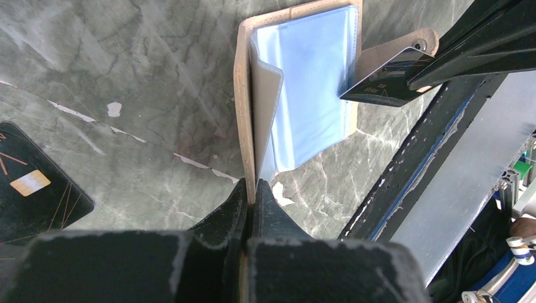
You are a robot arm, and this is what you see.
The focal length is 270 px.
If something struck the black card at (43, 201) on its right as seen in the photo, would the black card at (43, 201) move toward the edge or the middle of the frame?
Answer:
the edge
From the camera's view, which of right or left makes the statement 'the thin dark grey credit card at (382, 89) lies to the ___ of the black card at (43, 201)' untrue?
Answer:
left
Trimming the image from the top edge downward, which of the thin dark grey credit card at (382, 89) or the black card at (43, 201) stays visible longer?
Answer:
the black card
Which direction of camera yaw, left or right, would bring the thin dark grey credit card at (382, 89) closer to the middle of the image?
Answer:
right
